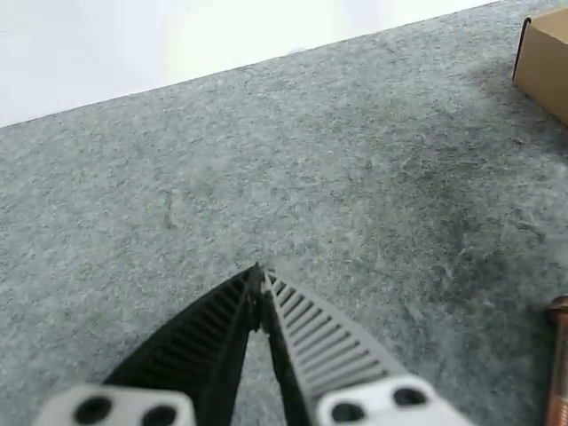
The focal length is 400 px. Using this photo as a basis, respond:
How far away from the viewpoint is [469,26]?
39.7cm

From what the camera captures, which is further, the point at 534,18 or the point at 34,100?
the point at 34,100

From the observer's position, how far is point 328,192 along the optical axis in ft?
0.91

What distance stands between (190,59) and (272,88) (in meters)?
0.10

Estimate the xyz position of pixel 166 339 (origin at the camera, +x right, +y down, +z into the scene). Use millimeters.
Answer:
(-28, 30, 94)

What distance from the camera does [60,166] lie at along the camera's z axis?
374mm

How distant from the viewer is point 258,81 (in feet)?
1.34

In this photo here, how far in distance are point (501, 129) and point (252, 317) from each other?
25.1cm

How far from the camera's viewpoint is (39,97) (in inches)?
17.31

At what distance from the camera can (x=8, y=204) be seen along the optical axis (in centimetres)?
35.0

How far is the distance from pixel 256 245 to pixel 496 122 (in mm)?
195

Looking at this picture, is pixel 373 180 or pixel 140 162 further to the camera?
pixel 140 162

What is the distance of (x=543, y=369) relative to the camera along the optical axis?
0.572 feet

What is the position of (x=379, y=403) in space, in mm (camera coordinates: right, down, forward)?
(17, 35, 73)

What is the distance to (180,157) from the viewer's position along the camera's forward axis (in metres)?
0.34

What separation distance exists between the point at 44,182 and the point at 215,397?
13.76 inches

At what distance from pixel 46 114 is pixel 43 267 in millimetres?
246

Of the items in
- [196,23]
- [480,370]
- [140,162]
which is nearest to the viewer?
[480,370]

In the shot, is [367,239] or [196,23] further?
[196,23]

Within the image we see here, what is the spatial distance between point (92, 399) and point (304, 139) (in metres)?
0.27

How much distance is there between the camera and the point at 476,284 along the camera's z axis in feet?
0.68

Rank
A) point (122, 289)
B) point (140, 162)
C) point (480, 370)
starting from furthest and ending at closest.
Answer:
point (140, 162) > point (122, 289) > point (480, 370)

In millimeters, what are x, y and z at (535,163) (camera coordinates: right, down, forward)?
(161, -31, 257)
